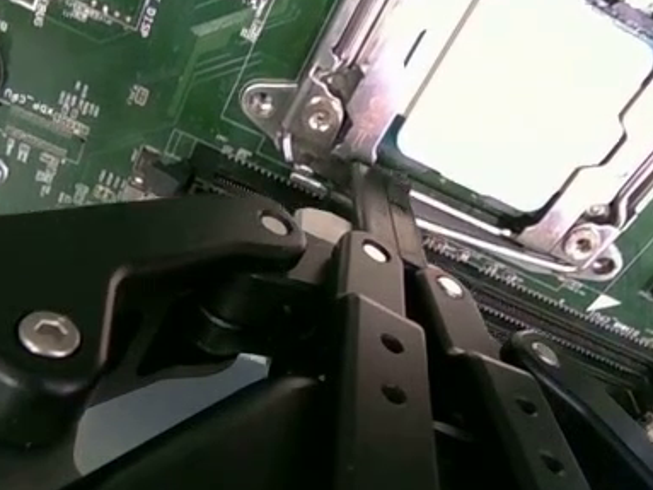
Operator: Guess how far the spot at column 374, row 361 is from the lens.
Robot: 3.4 in
Operator: Compute the depth of the spot at column 565, row 385 in camera coordinates.
Robot: 4.3 in
Operator: what depth is the spot at column 517, row 436 at
Robot: 3.3 in
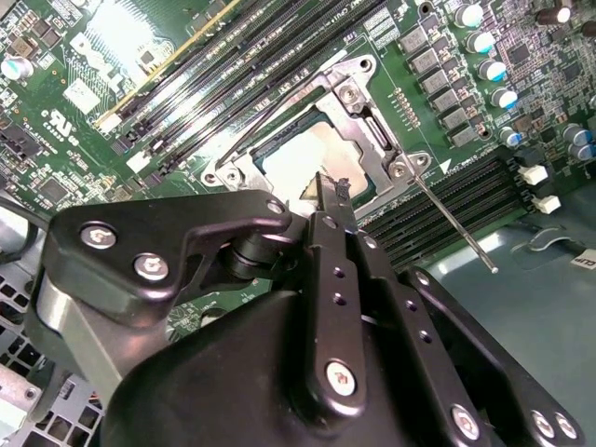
Operator: Guess how far the spot at column 229, row 96 is from the lens.
Robot: 6.7 in
Operator: Compute the depth of the spot at column 61, row 151 in camera coordinates.
Robot: 7.3 in
Operator: what depth is the spot at column 53, row 44 at
Robot: 6.3 in
